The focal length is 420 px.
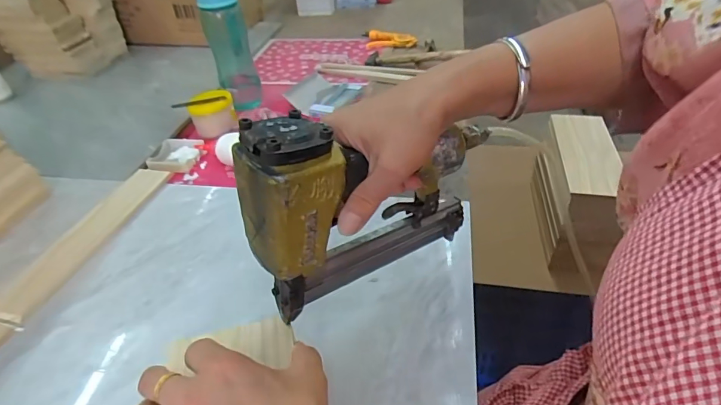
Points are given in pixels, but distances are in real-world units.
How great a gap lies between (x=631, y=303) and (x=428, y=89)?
0.586 ft

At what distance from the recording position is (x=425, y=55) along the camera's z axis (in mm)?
927

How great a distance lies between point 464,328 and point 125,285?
37.2 cm

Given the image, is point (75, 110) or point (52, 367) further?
point (75, 110)

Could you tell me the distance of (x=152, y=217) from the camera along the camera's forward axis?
57.0 centimetres

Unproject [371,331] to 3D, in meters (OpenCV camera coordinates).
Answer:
(0.011, 0.126, 0.413)

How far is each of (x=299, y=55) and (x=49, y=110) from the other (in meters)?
0.545

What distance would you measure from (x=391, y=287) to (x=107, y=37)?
1021 millimetres

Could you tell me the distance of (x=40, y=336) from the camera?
1.418 ft

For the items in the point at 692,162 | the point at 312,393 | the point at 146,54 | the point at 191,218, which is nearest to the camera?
the point at 692,162

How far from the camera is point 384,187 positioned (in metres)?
0.299

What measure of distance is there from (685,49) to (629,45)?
4.9cm

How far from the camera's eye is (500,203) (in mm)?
961

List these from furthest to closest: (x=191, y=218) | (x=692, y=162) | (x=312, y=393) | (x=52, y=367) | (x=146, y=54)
(x=146, y=54), (x=191, y=218), (x=52, y=367), (x=312, y=393), (x=692, y=162)

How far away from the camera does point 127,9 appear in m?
1.079

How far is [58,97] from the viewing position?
0.880 m

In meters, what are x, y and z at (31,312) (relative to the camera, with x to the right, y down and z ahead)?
(-0.355, 0.118, 0.457)

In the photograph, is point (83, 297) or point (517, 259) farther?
point (517, 259)

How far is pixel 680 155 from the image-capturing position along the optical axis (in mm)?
208

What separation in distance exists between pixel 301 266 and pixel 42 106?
2.815 ft

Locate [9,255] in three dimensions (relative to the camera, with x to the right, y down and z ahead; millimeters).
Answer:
(-431, 65, 521)

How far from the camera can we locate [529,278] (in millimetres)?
968

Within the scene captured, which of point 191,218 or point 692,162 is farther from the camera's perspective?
point 191,218
